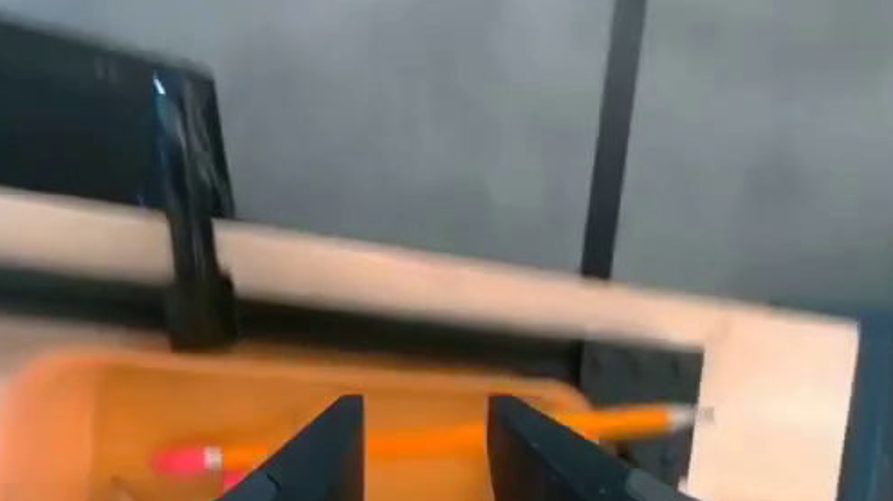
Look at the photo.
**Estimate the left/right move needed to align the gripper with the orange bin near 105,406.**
Measured sideways from the fingers, the position of the orange bin is 11.9 centimeters left.

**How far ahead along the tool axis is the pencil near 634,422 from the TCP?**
Along the tool axis, the pencil near 634,422 sits beyond the tool tip by 12.1 centimeters.

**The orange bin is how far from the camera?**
The orange bin lies at roughly 23.1 centimeters from the camera.

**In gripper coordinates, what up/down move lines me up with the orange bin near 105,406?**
The gripper's vertical error to the orange bin near 105,406, expressed in its own frame, is 5.8 centimeters down.

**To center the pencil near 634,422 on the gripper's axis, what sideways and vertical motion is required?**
The alignment correction needed for the pencil near 634,422 in the tool frame is 9.7 centimeters right and 7.3 centimeters down.

